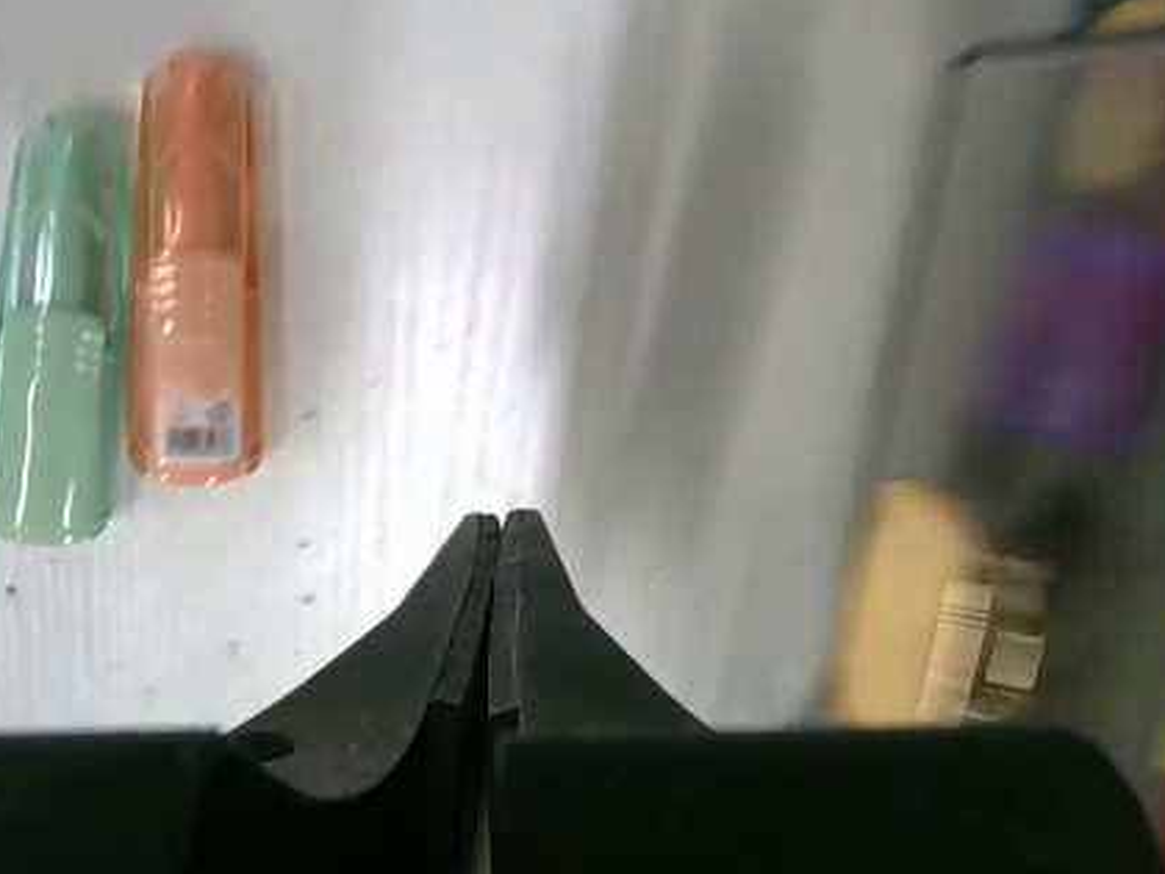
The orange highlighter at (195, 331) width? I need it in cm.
2.3
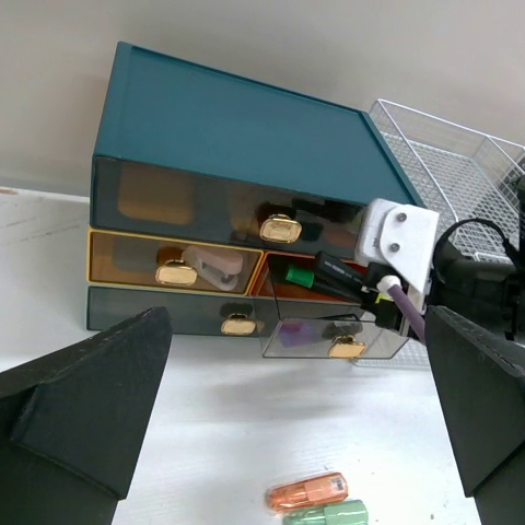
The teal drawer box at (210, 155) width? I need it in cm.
31.3
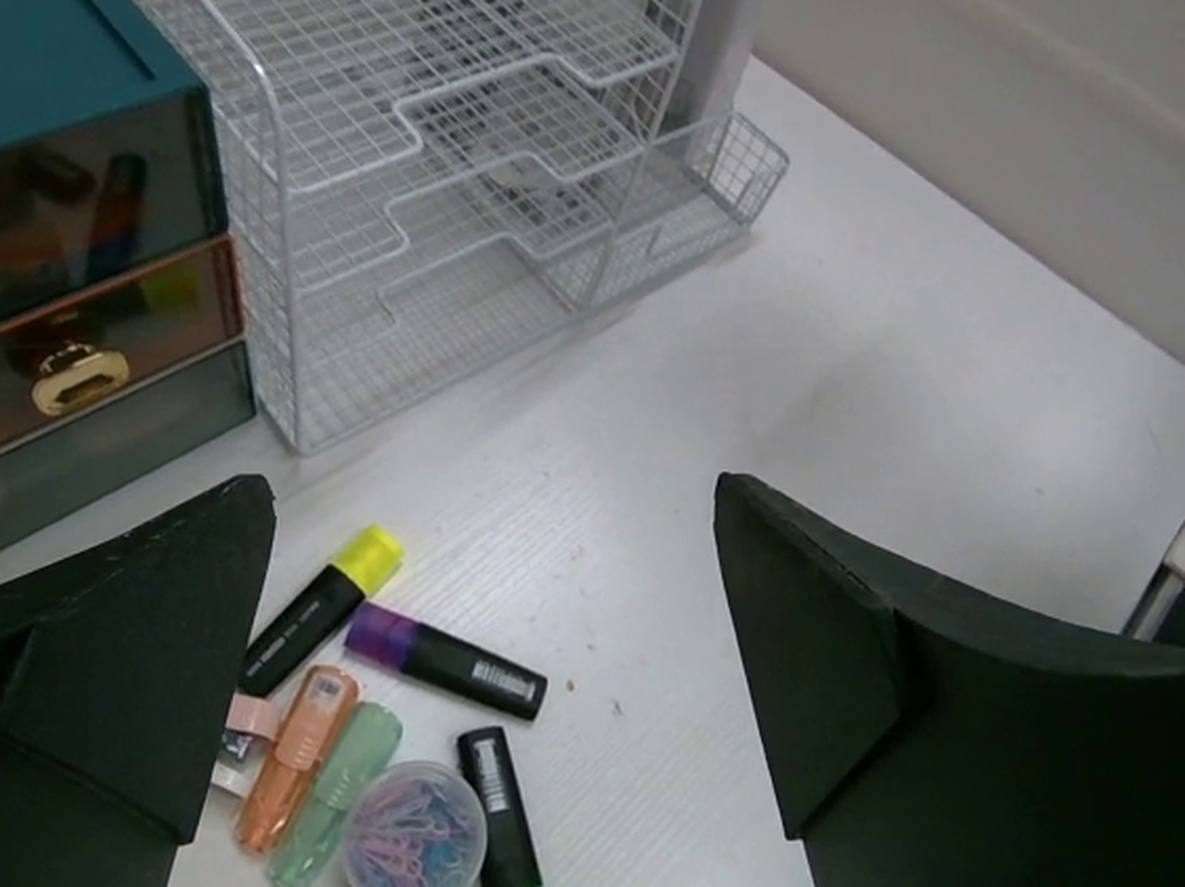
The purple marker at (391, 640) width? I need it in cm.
2.5
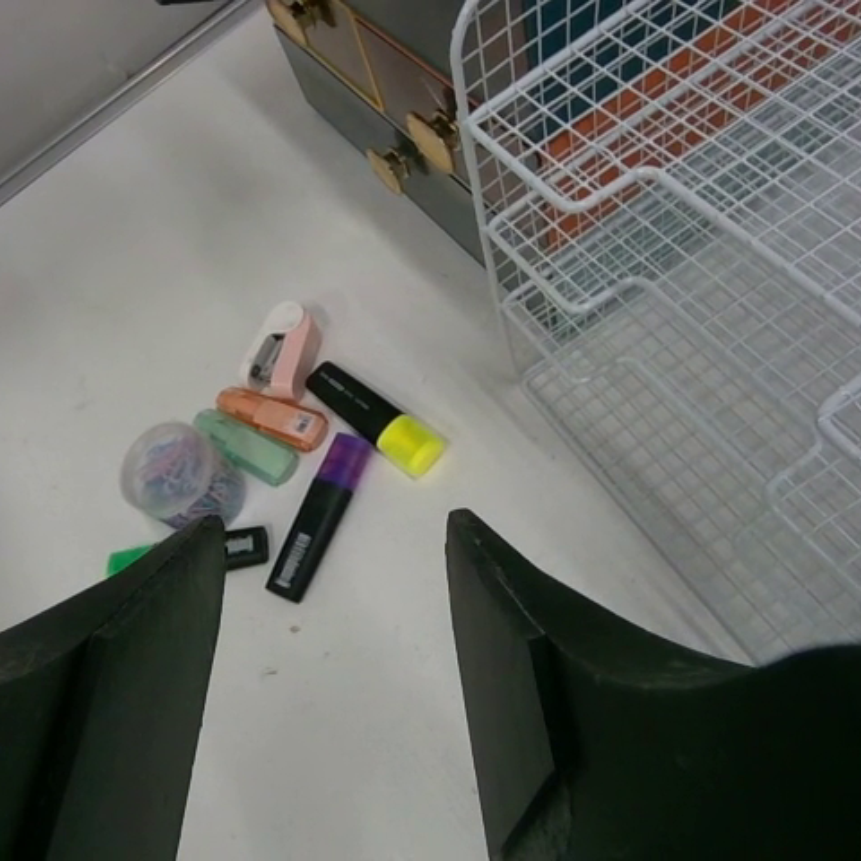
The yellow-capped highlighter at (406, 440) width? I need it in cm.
2.7
